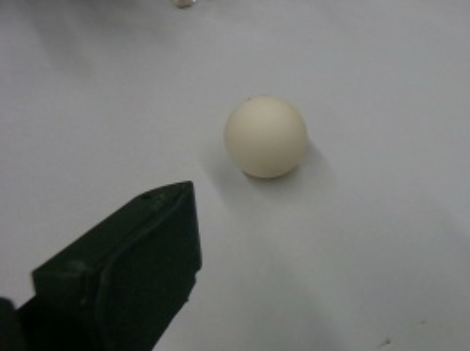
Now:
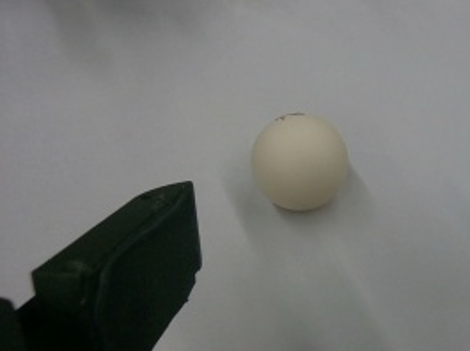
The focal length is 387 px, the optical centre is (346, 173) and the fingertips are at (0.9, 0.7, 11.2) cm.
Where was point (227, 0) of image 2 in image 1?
[198, 14]
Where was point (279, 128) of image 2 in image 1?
[248, 107]
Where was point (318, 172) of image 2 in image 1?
[281, 142]
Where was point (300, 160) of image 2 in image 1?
[265, 131]
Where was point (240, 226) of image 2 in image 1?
[219, 196]
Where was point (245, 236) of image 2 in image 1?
[225, 207]
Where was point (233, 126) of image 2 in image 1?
[208, 116]
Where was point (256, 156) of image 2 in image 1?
[228, 133]
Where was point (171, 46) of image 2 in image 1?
[148, 54]
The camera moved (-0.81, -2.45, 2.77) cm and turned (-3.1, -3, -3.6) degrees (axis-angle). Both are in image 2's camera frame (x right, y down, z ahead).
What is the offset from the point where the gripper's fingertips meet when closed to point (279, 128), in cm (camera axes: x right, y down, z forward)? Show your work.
Same point in image 1: (248, 107)
Lens distortion: small
Corrected for the turn = (248, 107) rotated by (3.1, 3, 3.6) degrees = (273, 81)
Shift in y = 81 - 128 = -47 px
Pixels from centre = 81 - 173 = -92 px
Depth = (focal length * move down - pixels from centre * move ahead) / shift = (387 * (-2.45) - (-92) * 2.77) / (-47) = (-948.15 - (-254.84)) / (-47) = -693.31 / (-47) = 14.8 cm
Right of the camera = (x - centre x) * depth / focal length = (279 - 346) * 14.8 / 387 = -2.6 cm
Down from the camera = (y - centre y) * depth / focal length = (128 - 173) * 14.8 / 387 = -1.7 cm
Offset = (right, down, depth) - fingertips = (-2.6, -1.7, 14.8) - (0.9, 0.7, 11.2) = (-3.5, -2.4, 3.6) cm
Between the fingers? no
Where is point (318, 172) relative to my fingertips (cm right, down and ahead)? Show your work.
Same point in image 1: (281, 142)
Lens distortion: small
Corrected for the turn = (281, 142) rotated by (3.1, 3, 3.6) degrees = (304, 118)
Shift in y = 118 - 172 = -54 px
Pixels from centre = 118 - 173 = -55 px
Depth = (focal length * move down - pixels from centre * move ahead) / shift = (387 * (-2.45) - (-55) * 2.77) / (-54) = (-948.15 - (-152.35)) / (-54) = -795.8 / (-54) = 14.7 cm
Right of the camera = (x - centre x) * depth / focal length = (318 - 346) * 14.7 / 387 = -1.1 cm
Down from the camera = (y - centre y) * depth / focal length = (172 - 173) * 14.7 / 387 = 0.0 cm
Offset = (right, down, depth) - fingertips = (-1.1, 0.0, 14.7) - (0.9, 0.7, 11.2) = (-2.0, -0.7, 3.5) cm
Between the fingers? no
